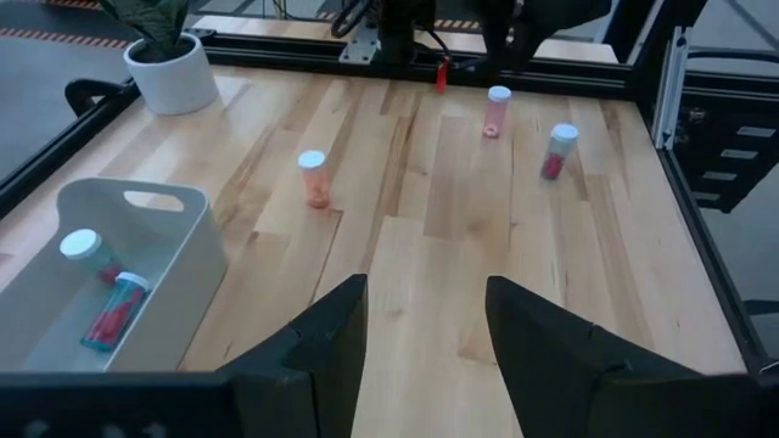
Query: Of right or left, which half of the picture contains the white cap near (79, 243)?
Result: Left
Query: If the picture were mirrored top-to-bottom, would the white cap near (79, 243) then sit nearer the top edge than the small pink-pill medicine bottle near (499, 96)?
Result: Yes
Query: If the white cap near (79, 243) gets towed away from the middle of the image, which side goes last, right or left?
Result: Right
Query: A scan reads the image's pixels row by row starting from the top. Which does it reach first, the small pink-pill medicine bottle near (499, 96) or the white cap near (79, 243)?
Result: The small pink-pill medicine bottle
